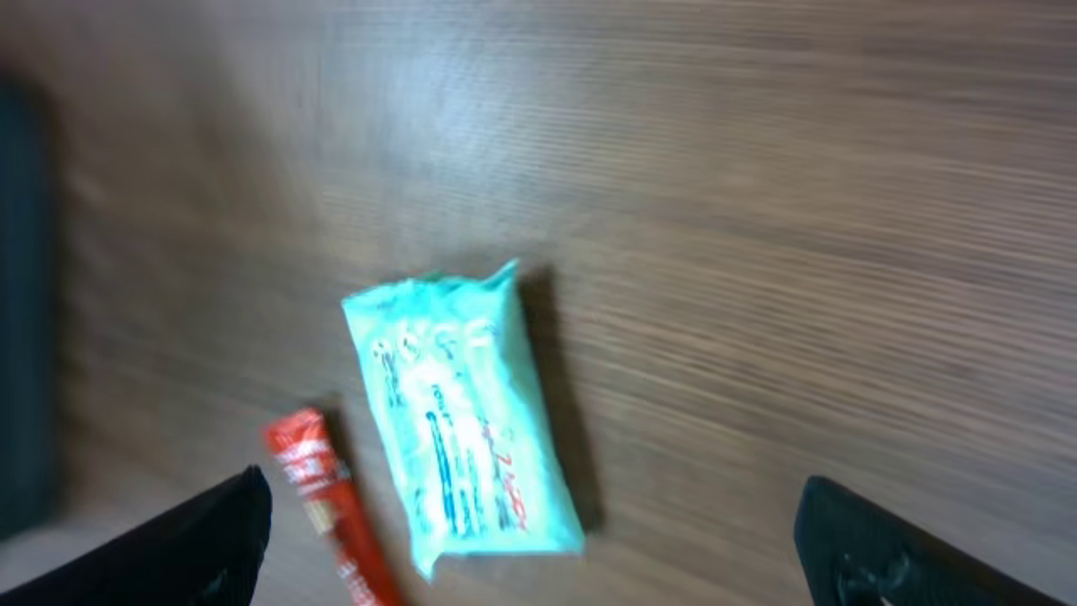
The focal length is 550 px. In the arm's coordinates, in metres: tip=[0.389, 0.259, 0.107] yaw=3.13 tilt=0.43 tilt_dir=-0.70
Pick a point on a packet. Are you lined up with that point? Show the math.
Packet: at (440, 335)
Going straight down, the gripper lands at: (642, 346)
Offset right in the image ≈ -0.072 m
Offset up in the image ≈ 0.003 m
Image right, in the arm's axes = (cos(yaw), sin(yaw)) = (cos(3.13), sin(3.13)) = (-1.000, 0.012)
Image up, in the arm's axes = (-sin(yaw), cos(yaw)) = (-0.012, -1.000)
Move = offset right × image right + offset up × image up = -0.072 × (-1.000, 0.012) + 0.003 × (-0.012, -1.000) = (0.072, -0.004) m
New position = tip + move = (0.389, 0.259) + (0.072, -0.004) = (0.461, 0.255) m
Distance to move = √(0.072² + (-0.004)²) = 0.072 m
Lined up (within 0.02 m)? 0.072 ≥ 0.02, so no
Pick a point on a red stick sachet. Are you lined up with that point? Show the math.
Red stick sachet: at (297, 436)
Going straight down, the gripper lands at: (642, 346)
Offset right in the image ≈ -0.161 m
Offset up in the image ≈ -0.058 m
Image right, in the arm's axes = (cos(yaw), sin(yaw)) = (cos(3.13), sin(3.13)) = (-1.000, 0.012)
Image up, in the arm's axes = (-sin(yaw), cos(yaw)) = (-0.012, -1.000)
Move = offset right × image right + offset up × image up = -0.161 × (-1.000, 0.012) + (-0.058) × (-0.012, -1.000) = (0.162, 0.056) m
New position = tip + move = (0.389, 0.259) + (0.162, 0.056) = (0.551, 0.315) m
Distance to move = √(0.162² + 0.056²) = 0.171 m
Lined up (within 0.02 m)? 0.171 ≥ 0.02, so no
